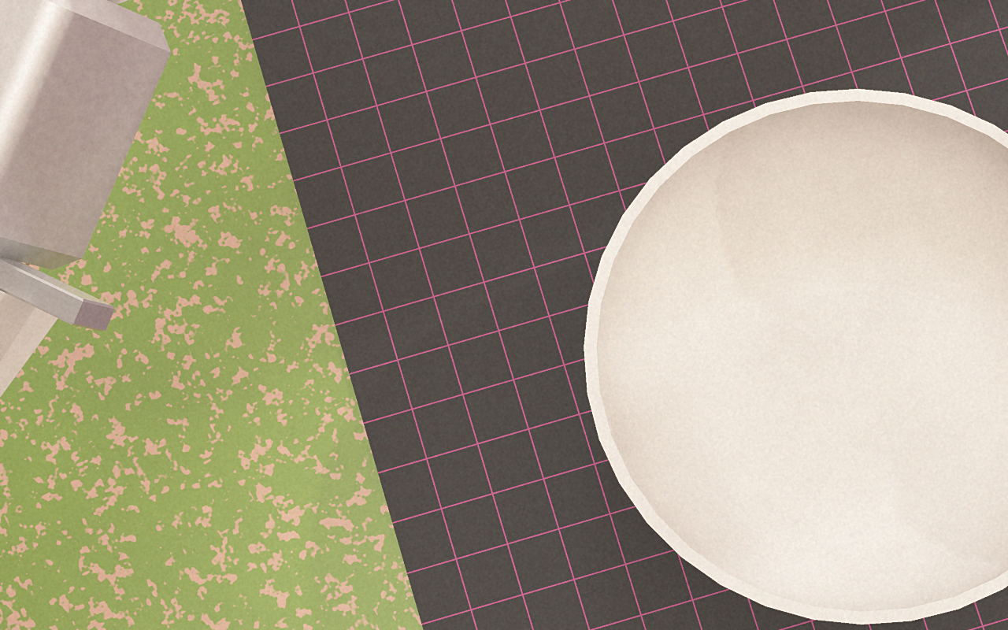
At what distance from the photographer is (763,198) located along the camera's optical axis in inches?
32.63

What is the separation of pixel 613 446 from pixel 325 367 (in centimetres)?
8.6

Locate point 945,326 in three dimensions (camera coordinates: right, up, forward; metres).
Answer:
(0.109, -0.003, 0.829)

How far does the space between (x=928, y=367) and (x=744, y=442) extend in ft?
0.161

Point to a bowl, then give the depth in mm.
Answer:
(817, 355), 828 mm

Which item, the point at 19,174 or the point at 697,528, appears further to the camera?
the point at 697,528

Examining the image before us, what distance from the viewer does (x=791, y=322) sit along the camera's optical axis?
83.1cm

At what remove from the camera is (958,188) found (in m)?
0.824

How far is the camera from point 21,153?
0.699 metres

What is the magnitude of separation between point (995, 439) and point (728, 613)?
7.8cm

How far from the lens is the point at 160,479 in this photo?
0.829m

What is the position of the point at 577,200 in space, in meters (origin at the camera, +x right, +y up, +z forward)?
(0.018, 0.029, 0.844)

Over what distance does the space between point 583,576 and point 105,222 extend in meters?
0.150

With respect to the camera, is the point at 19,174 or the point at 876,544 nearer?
the point at 19,174

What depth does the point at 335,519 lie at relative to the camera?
82.6 centimetres

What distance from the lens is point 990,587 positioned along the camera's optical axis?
2.555 ft

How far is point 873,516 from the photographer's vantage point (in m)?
0.818
